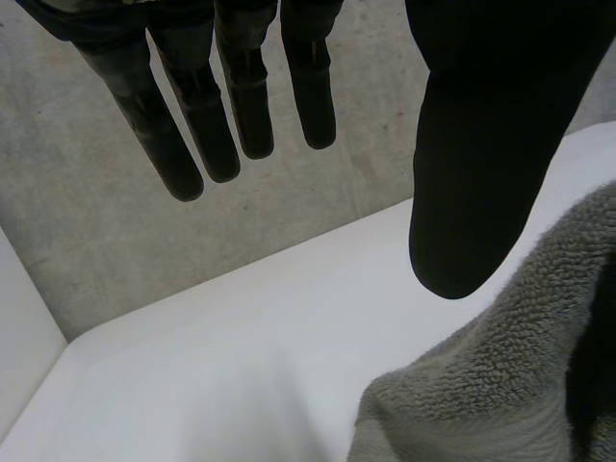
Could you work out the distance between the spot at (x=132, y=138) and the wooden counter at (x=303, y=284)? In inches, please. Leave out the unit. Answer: not in the image
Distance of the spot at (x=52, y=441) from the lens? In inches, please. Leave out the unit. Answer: 14.2
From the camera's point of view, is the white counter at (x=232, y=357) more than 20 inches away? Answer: no
